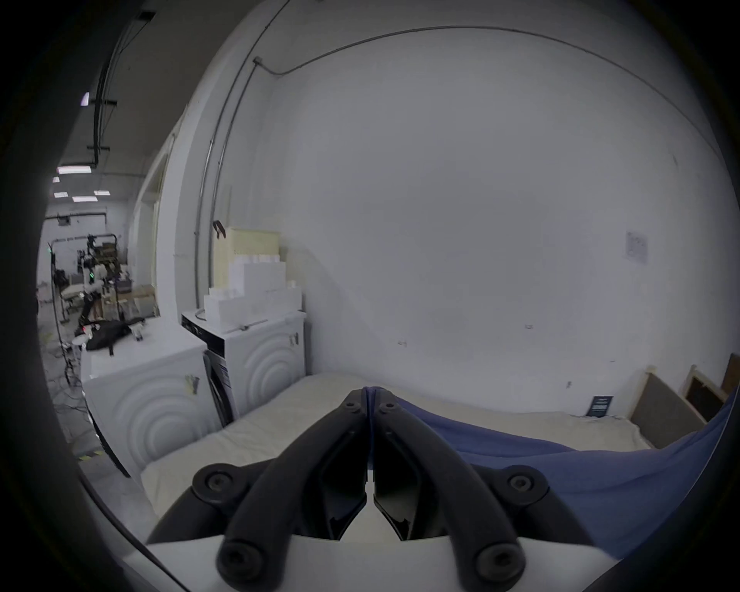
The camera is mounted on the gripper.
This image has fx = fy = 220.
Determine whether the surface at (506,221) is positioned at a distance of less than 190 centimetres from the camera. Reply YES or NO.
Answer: YES.
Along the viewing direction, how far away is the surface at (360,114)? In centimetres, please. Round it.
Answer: The distance from the camera to the surface at (360,114) is 113 centimetres.
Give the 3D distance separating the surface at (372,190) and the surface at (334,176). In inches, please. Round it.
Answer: The vector from the surface at (372,190) to the surface at (334,176) has a length of 12 inches.
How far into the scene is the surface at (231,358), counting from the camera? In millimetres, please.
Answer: The camera sees the surface at (231,358) at a depth of 833 millimetres.
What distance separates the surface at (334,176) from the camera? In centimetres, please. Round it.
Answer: From the lens, the surface at (334,176) is about 127 centimetres away.
